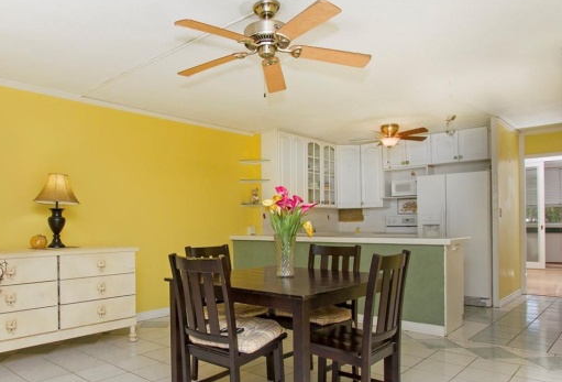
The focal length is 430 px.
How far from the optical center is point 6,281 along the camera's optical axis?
2.94m

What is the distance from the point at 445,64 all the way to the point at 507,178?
2.90m

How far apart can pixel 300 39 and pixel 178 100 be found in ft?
5.71

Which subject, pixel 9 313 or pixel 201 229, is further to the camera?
pixel 201 229

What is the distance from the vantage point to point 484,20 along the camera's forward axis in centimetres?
295

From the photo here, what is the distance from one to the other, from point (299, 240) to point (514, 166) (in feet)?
10.9

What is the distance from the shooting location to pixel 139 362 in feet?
10.4

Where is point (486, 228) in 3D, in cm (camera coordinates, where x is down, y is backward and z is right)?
(49, -569, 252)

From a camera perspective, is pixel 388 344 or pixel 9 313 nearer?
pixel 388 344

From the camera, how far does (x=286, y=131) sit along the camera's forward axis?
5.92 meters

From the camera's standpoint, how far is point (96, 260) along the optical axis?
3.54 m

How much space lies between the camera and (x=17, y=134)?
359 cm

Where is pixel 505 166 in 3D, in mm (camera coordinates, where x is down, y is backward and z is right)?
(-289, -5934, 2822)

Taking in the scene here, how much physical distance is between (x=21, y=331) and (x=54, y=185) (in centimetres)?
125

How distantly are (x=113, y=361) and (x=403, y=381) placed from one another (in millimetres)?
2164

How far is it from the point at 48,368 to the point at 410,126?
5.05 m

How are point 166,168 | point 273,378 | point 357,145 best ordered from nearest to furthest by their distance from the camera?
point 273,378 < point 166,168 < point 357,145

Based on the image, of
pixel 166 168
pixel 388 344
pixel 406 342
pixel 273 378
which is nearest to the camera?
pixel 388 344

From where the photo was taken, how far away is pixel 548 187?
10.5 metres

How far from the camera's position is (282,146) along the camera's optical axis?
584 cm

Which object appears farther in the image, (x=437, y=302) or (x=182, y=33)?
(x=437, y=302)

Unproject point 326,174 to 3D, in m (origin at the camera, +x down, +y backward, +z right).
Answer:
(-0.24, -6.76, 0.65)

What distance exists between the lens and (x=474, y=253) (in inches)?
225
